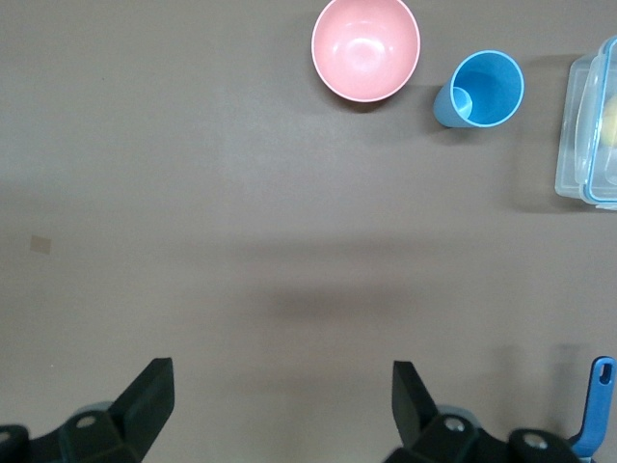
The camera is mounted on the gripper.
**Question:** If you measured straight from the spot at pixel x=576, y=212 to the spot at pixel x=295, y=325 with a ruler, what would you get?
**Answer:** The distance is about 44.7 centimetres.

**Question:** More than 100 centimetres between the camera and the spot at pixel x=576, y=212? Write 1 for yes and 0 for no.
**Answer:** 0

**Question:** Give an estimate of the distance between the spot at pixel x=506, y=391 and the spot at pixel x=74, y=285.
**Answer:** About 68.7 centimetres.

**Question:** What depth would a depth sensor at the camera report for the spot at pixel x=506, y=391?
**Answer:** Somewhere near 58.1 centimetres.

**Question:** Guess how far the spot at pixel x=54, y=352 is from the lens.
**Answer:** It's roughly 57.6 centimetres from the lens.

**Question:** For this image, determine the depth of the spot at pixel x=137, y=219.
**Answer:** 54.5 centimetres, roughly.

